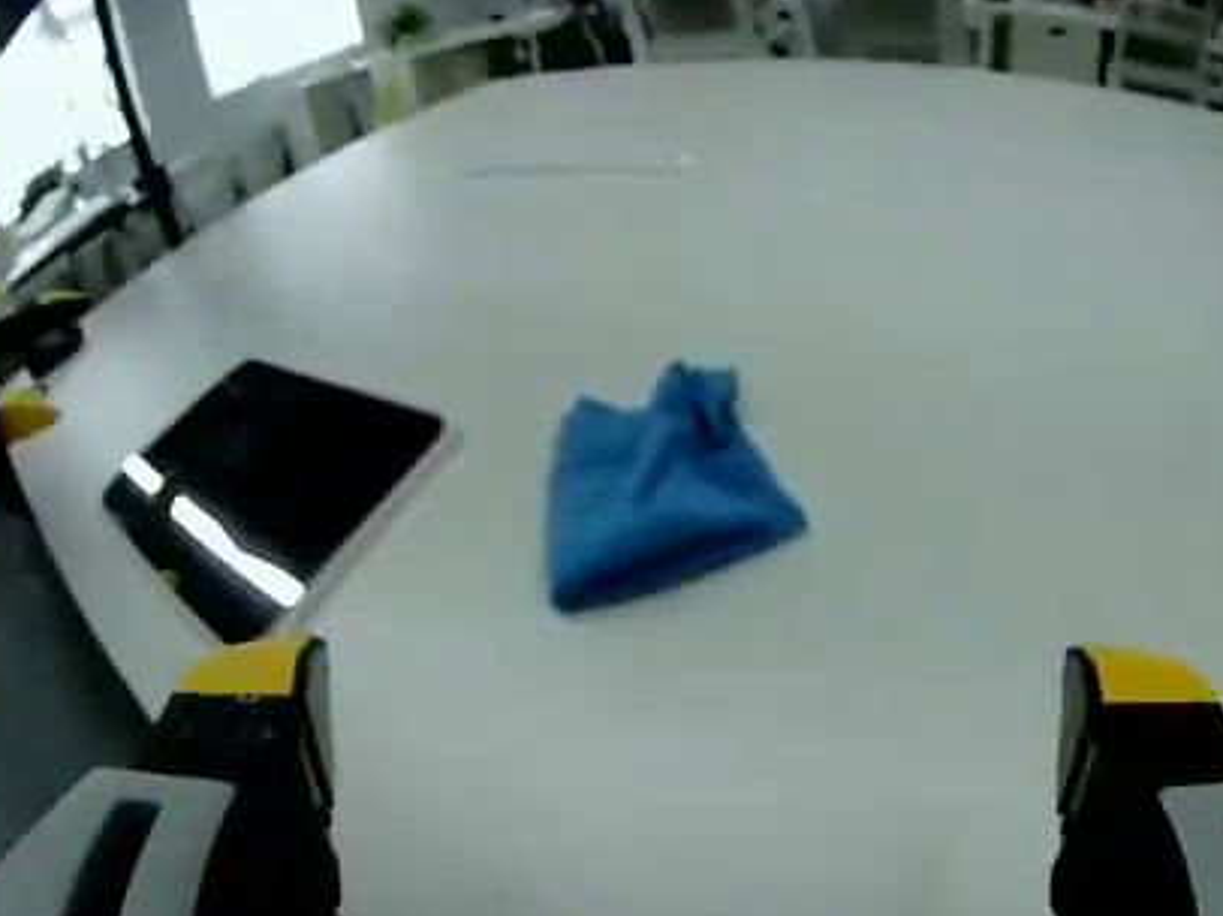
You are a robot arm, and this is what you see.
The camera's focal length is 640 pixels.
What's the actual width across the blue cleaning cloth at column 670, row 495, in millimeters? Roughly is fine.
Answer:
93
